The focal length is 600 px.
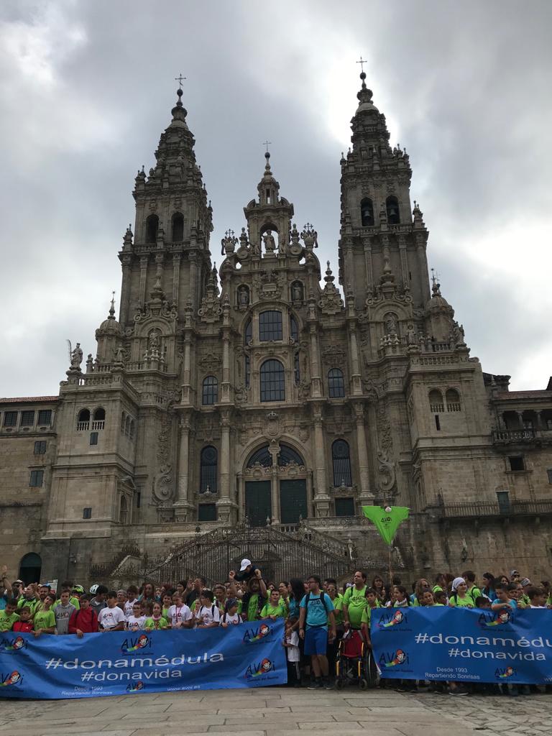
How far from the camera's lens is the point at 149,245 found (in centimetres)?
5091

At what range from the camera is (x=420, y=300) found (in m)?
46.9

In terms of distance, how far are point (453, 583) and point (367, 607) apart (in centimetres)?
232

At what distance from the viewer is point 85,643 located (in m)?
11.4

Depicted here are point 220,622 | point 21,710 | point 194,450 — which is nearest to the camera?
point 21,710

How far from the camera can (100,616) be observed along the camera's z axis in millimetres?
12398

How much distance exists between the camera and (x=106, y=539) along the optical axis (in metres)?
34.6

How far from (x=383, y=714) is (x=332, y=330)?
39283mm

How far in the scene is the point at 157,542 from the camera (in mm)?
34000

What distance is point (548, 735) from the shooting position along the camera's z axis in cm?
704

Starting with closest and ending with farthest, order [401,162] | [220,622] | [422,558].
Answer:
[220,622], [422,558], [401,162]

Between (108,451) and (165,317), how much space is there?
44.2 feet

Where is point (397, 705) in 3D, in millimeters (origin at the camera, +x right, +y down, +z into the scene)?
(1869, 5176, 9195)

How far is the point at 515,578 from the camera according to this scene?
14.0 metres

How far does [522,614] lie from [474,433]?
26.5m

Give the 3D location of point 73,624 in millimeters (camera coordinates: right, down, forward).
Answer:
(-4071, 5170, 12062)

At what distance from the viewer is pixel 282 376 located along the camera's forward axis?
45.9 m

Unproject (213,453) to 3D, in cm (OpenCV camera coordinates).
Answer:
(-467, 638, 4450)

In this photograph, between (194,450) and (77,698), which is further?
(194,450)

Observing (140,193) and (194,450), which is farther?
(140,193)

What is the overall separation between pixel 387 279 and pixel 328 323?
5768 millimetres

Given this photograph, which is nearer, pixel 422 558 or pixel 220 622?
pixel 220 622

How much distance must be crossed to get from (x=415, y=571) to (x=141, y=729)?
85.5 ft
